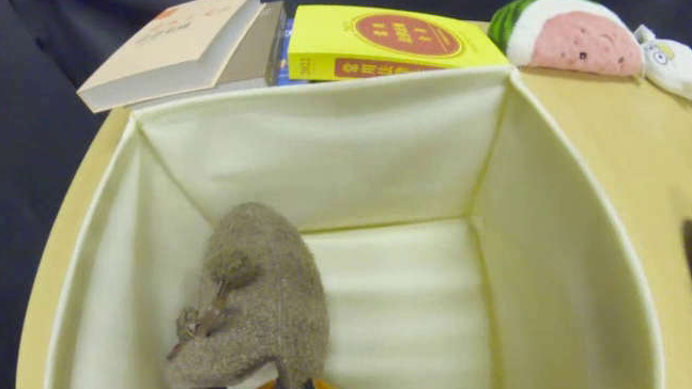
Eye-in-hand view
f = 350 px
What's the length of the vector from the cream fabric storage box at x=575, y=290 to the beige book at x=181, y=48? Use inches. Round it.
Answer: 15 inches
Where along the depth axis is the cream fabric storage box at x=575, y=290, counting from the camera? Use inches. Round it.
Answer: 4 inches
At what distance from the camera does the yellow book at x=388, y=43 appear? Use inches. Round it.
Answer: 14 inches
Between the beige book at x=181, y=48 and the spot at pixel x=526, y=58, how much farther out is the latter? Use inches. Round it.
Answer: 4 inches
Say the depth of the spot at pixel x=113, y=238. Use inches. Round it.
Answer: 5 inches
